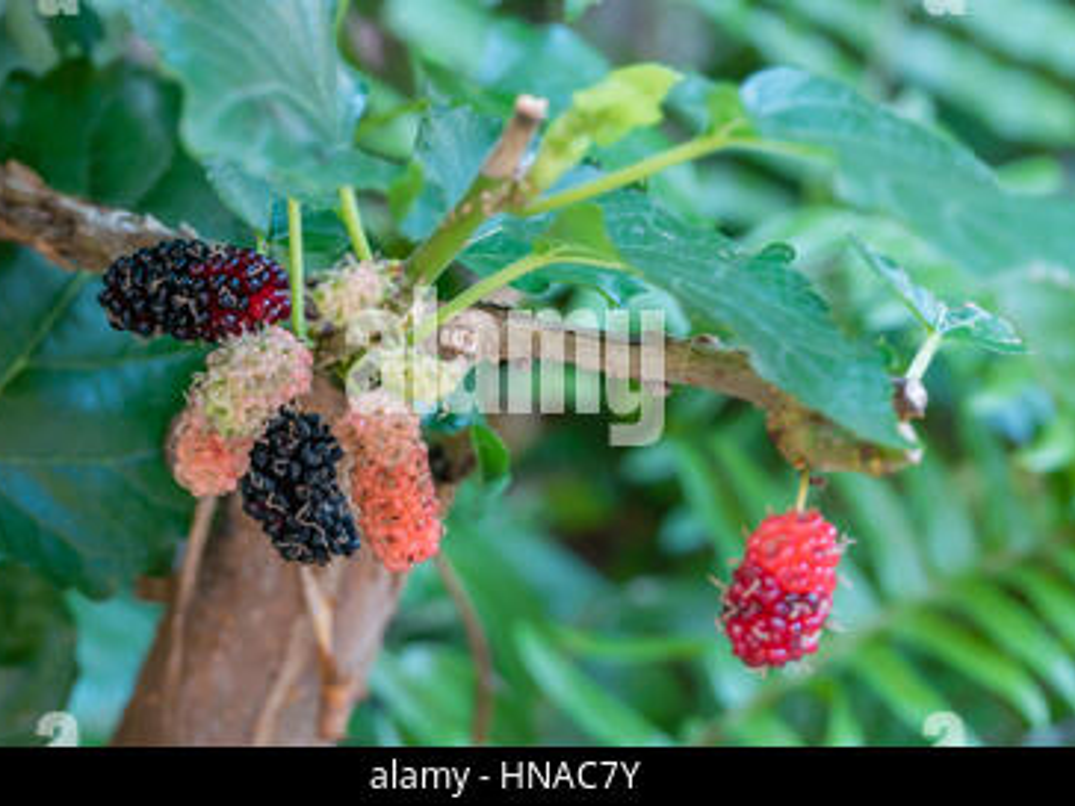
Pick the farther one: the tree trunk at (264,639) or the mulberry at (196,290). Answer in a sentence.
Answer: Comparing how far the tree trunk at (264,639) and the mulberry at (196,290) are from the camera, the farther is the tree trunk.
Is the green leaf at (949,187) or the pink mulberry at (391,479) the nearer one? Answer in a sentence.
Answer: In this photo, of the green leaf at (949,187) and the pink mulberry at (391,479), the one closer to the camera is the green leaf.
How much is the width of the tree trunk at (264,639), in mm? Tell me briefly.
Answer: In reality, the tree trunk at (264,639) is 39 mm wide.
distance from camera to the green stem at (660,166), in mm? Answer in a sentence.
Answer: In camera coordinates, the green stem at (660,166) has a depth of 225 mm.
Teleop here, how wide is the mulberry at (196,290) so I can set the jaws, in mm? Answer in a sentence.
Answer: The physical width of the mulberry at (196,290) comes out to 13 mm.
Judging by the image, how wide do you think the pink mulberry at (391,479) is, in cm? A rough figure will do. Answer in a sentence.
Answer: Side to side, the width of the pink mulberry at (391,479) is about 1 cm.
